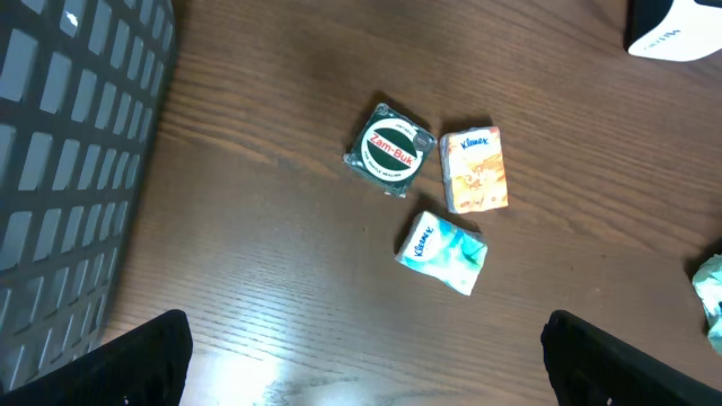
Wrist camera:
> is the spot at 538,241 behind the spot at 117,175 depth-wise
Write 1 for yes and 0 for no.
1
> Find the depth of the spot at 601,234. Reply in plain English.
The distance from the camera to the spot at 601,234 is 38.1 cm.
> I want to know how far the spot at 536,317 is from the camera. Reply in plain English.
The camera depth at the spot at 536,317 is 37.2 cm.
> Camera distance of the spot at 89,97? Reply in plain English.
The depth of the spot at 89,97 is 19.0 cm.
> What depth would a depth sensor at the camera report for the spot at 53,234? Reply in plain English.
The estimated depth of the spot at 53,234 from the camera is 18.8 cm.
> How far is the spot at 251,297 from me, looking through this camera? Reply in plain English.
From where the picture was taken, the spot at 251,297 is about 33.3 cm away.
